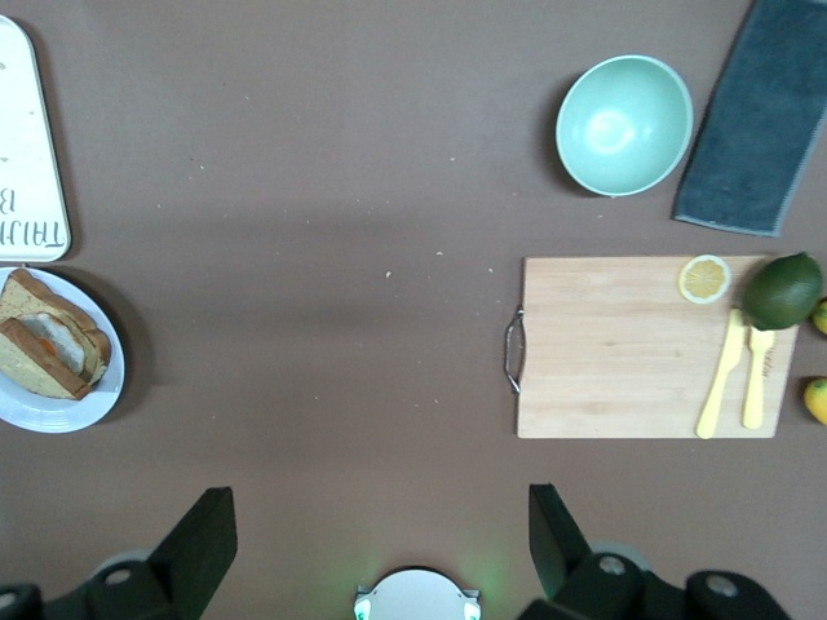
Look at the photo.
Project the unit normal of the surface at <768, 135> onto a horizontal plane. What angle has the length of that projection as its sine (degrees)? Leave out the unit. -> 1
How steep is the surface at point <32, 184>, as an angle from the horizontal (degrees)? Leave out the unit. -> 1
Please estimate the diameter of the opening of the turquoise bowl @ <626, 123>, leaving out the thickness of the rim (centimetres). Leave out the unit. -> 12
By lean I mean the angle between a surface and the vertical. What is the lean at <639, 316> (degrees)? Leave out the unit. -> 90
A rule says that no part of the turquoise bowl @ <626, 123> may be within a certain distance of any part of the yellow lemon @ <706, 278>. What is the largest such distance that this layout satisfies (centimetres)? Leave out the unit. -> 11
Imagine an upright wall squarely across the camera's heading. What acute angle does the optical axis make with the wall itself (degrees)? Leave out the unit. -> 17
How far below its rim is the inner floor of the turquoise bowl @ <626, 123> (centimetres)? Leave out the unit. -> 4
